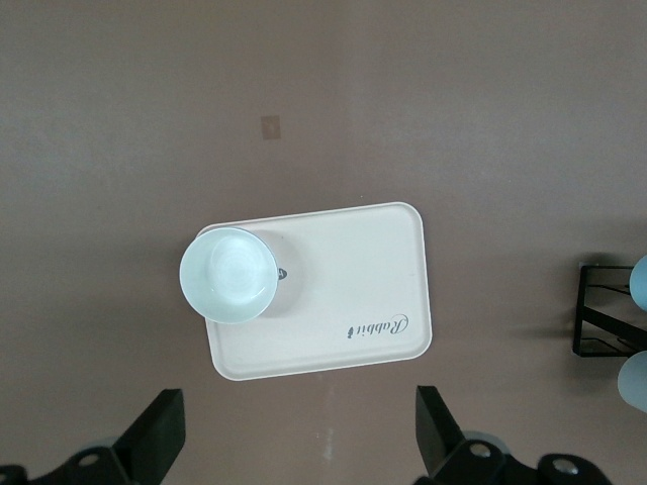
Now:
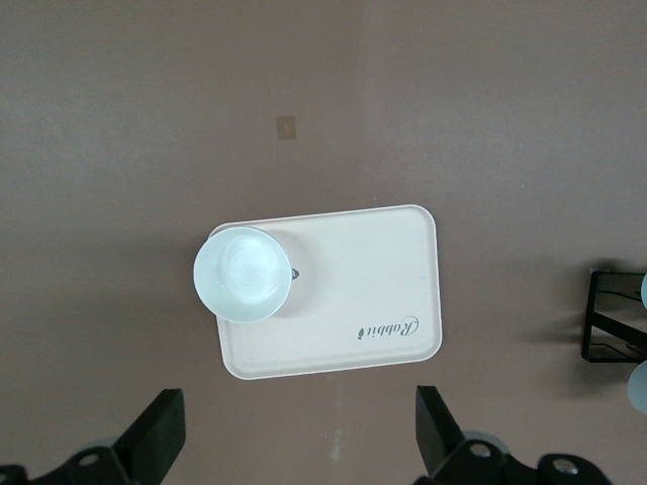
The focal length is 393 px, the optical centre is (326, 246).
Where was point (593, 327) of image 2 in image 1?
[584, 322]
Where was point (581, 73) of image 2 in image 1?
[566, 66]
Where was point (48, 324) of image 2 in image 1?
[37, 329]
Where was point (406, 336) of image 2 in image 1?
[396, 335]
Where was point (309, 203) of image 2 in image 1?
[296, 203]
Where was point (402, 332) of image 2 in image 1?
[392, 331]
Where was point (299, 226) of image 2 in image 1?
[286, 226]
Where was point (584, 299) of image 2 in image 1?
[574, 294]
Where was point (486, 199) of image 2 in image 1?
[473, 195]
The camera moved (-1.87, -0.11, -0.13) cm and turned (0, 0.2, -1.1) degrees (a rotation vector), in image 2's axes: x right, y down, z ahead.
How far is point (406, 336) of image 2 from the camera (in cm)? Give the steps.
In image 1: (396, 335)
Lens distortion: small
With the camera's turn undone = (396, 335) rotated by (0, -0.2, 1.1) degrees = (393, 336)
Disparity in x = 393 - 406 = -13 px
Pixels from centre = 393 - 326 = 67 px
Depth = (focal length * move right - pixels from centre * move ahead) / disparity = (393 * (-1.87) - 67 * (-0.13)) / (-13) = (-734.91 - (-8.71)) / (-13) = -726.2 / (-13) = 55.9 cm
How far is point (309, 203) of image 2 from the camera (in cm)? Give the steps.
In image 1: (296, 203)
Lens distortion: small
With the camera's turn undone = (296, 203) rotated by (0, -0.2, 1.1) degrees = (295, 202)
Disparity in x = 295 - 309 = -14 px
Pixels from centre = 295 - 326 = -31 px
Depth = (focal length * move right - pixels from centre * move ahead) / disparity = (393 * (-1.87) - (-31) * (-0.13)) / (-14) = (-734.91 - 4.03) / (-14) = -738.94 / (-14) = 52.8 cm
